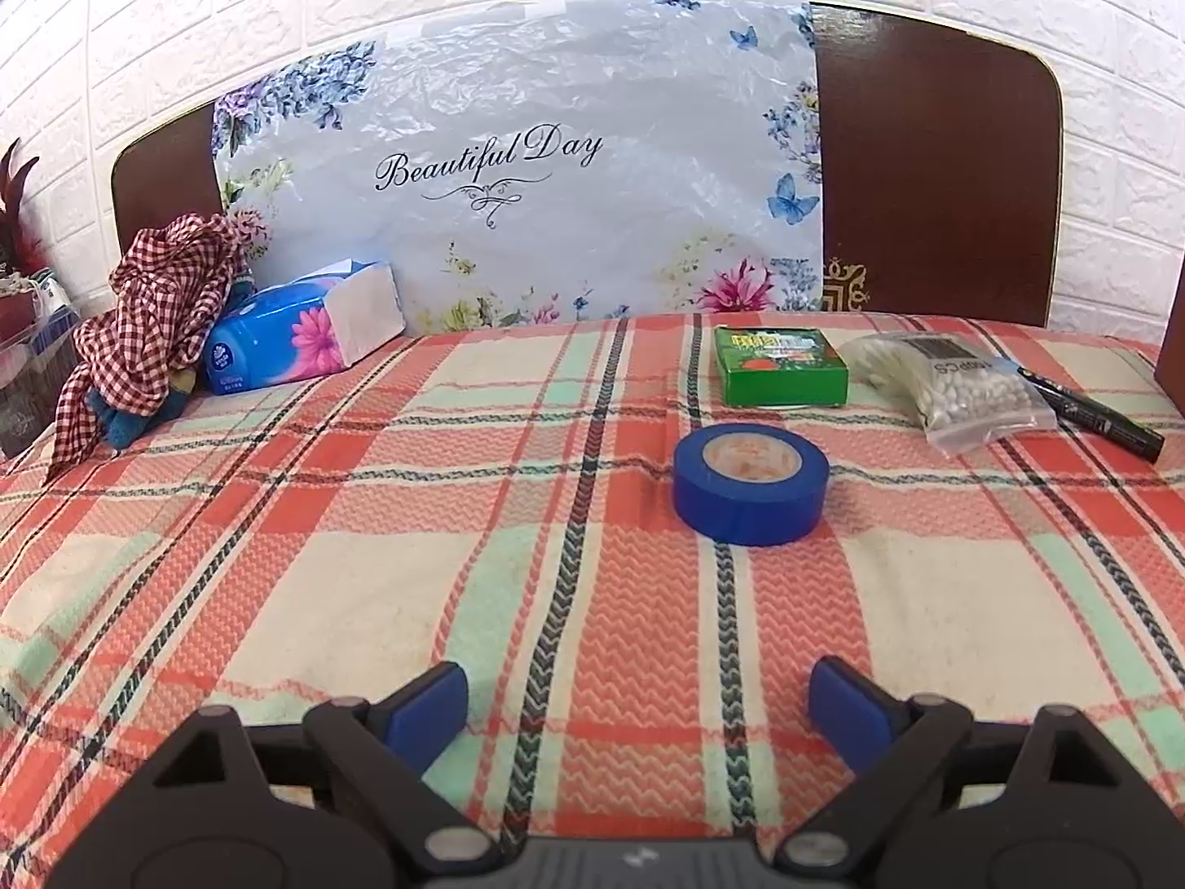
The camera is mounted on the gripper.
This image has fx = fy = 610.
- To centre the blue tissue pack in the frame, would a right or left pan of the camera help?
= left
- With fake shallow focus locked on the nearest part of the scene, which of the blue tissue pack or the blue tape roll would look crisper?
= the blue tape roll
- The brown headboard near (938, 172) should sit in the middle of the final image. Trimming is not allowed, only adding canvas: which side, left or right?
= right
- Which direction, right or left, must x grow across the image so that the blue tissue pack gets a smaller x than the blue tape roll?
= right
